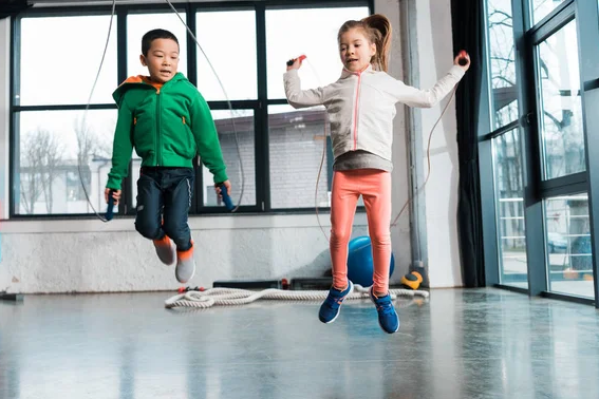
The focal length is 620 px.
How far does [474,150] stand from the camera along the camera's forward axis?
5677mm

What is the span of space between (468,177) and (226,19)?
3063 mm

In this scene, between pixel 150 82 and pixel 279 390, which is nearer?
pixel 279 390

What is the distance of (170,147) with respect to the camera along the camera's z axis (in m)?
3.05

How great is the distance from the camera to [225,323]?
3623mm

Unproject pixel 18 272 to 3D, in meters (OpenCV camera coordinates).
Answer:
(-2.90, 0.76, 6.41)

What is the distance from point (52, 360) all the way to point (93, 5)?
5.03 meters

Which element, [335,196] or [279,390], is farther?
[335,196]

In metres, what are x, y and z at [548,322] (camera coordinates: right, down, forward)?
(1.35, 0.67, 3.34)

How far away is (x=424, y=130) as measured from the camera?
5.84m

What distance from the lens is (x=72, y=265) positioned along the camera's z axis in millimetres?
6418

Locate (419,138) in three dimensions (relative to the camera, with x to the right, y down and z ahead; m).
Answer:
(1.16, -0.58, 5.95)

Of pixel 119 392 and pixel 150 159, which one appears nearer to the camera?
pixel 119 392

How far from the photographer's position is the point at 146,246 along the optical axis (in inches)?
252

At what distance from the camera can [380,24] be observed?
261 cm

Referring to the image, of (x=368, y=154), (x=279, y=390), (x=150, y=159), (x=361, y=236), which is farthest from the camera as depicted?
(x=361, y=236)

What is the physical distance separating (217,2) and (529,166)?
12.1 ft

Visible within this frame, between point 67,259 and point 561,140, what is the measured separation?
4.85 metres

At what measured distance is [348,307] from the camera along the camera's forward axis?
4.31 meters

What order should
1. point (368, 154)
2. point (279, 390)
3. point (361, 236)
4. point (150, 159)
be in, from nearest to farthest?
point (279, 390) < point (368, 154) < point (150, 159) < point (361, 236)

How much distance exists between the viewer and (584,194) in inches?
163

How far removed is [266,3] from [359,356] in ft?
16.2

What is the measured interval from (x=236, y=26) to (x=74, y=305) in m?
3.35
